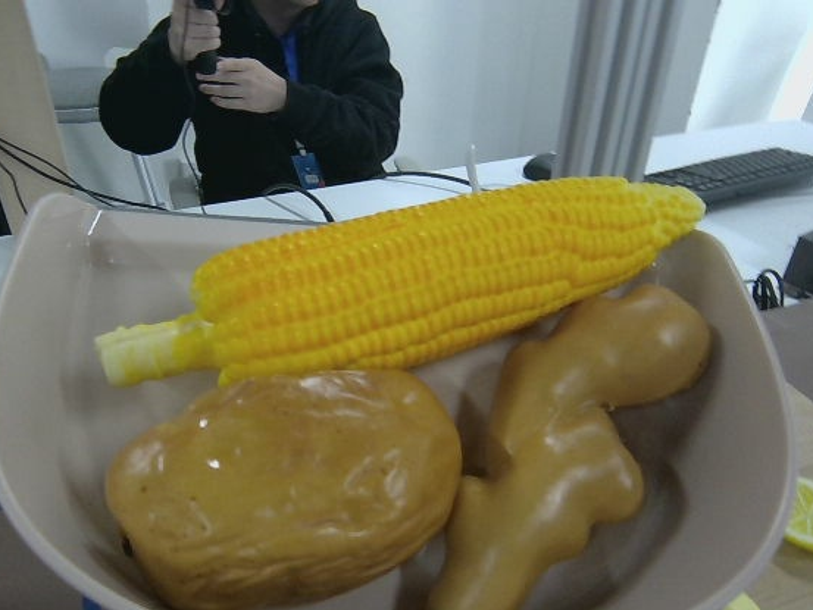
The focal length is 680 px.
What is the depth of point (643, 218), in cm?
20.9
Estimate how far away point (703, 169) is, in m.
1.18
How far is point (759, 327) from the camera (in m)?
0.20
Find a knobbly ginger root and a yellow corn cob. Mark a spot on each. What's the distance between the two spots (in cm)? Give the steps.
Knobbly ginger root: pixel (563, 474), depth ≈ 17.6 cm
Yellow corn cob: pixel (405, 287), depth ≈ 18.1 cm
Difference in the image plane ≈ 6.3 cm
Depth difference = 18.1 − 17.6 = 0.5 cm
Total distance = √(difference in the image plane² + depth difference²) = √(6.3² + 0.5²) = 6.3 cm
